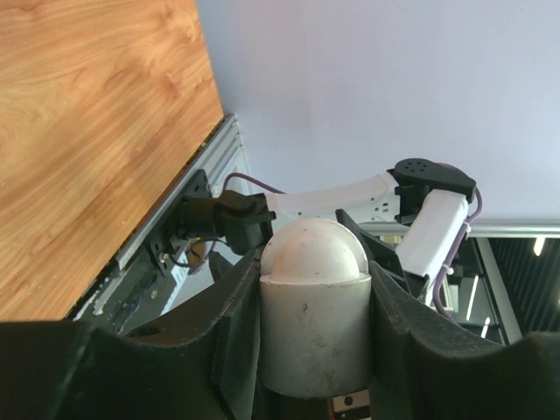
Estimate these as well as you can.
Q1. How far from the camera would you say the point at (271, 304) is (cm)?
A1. I'd estimate 10.5 centimeters.

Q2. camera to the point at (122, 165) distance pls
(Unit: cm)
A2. Maybe 47.2 centimeters.

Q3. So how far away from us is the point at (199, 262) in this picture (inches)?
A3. 25.7 inches or so.

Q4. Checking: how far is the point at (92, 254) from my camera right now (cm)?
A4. 42.2 centimeters, roughly.

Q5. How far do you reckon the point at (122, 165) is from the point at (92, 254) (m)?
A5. Approximately 0.113 meters.

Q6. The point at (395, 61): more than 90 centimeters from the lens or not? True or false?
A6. false

